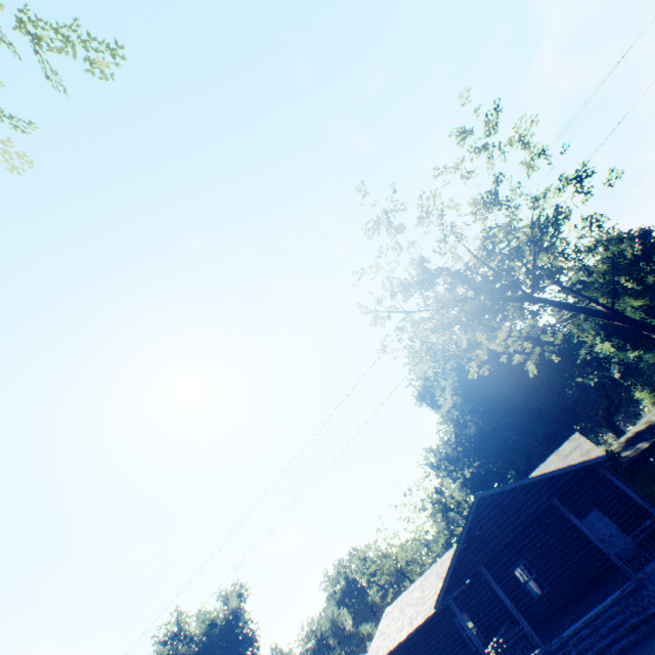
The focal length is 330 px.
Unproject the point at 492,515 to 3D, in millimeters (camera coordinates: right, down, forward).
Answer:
(8446, 9596, 16734)

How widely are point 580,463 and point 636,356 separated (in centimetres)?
5018

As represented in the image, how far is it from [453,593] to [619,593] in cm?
830

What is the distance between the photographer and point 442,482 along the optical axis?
6166cm

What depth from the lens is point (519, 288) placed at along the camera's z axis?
1806cm

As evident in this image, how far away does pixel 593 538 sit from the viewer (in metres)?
14.2

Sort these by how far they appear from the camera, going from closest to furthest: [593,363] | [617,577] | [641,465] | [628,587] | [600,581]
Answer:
[628,587]
[617,577]
[600,581]
[641,465]
[593,363]

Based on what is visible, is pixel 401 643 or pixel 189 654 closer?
pixel 401 643

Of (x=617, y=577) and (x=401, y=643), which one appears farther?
(x=401, y=643)

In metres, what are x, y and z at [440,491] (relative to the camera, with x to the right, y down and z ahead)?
(20.95, 30.42, 60.66)

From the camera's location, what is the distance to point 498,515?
16.6 m

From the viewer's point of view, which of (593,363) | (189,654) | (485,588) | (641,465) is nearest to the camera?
(485,588)

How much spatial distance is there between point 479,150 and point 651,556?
19.9 m

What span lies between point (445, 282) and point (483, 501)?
12228mm

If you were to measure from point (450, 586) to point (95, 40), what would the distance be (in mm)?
24012

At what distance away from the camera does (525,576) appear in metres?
24.5

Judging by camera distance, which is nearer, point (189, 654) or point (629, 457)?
point (629, 457)

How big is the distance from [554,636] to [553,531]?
5237 millimetres

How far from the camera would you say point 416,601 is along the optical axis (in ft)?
77.7

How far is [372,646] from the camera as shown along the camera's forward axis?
23953 mm

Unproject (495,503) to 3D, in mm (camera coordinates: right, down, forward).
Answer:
(8643, 9010, 16812)

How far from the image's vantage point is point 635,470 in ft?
117

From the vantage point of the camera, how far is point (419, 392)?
156ft
